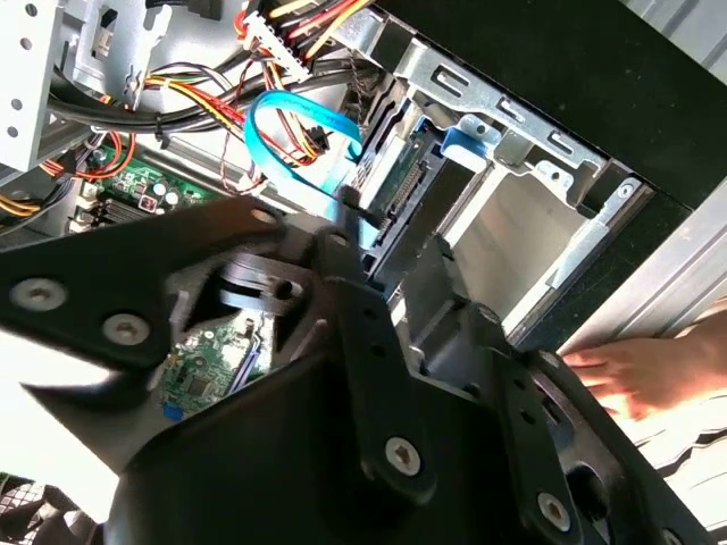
pixel (38,72) distance to camera: 13.9 centimetres.
nearer the camera, pixel (301,453) or pixel (348,268): Pixel (301,453).
deeper object, pixel (360,68) vs pixel (64,479): Pixel (360,68).
pixel (63,370) depth from viewpoint: 6.2 centimetres.
measured depth of pixel (333,495): 6.4 centimetres.
